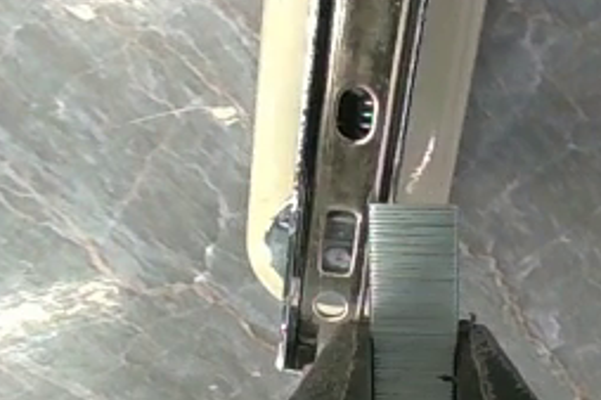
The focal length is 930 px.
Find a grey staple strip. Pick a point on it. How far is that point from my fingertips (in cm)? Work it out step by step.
Where the fingertips would meet: pixel (412, 344), depth ~ 14.9 cm
Grey staple strip: pixel (412, 240), depth ~ 13.1 cm
Ahead = object depth - fingertip depth = 13.1 - 14.9 = -1.8 cm
Right of the fingertips ~ 0.0 cm
Down from the fingertips ~ -1.7 cm
Straight-line distance = sqrt(ahead**2 + right**2 + down**2) = sqrt((-1.8)**2 + 0.0**2 + (-1.7)**2) = 2.5 cm
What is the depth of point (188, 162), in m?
0.174
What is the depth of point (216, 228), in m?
0.184
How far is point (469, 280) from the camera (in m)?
0.189
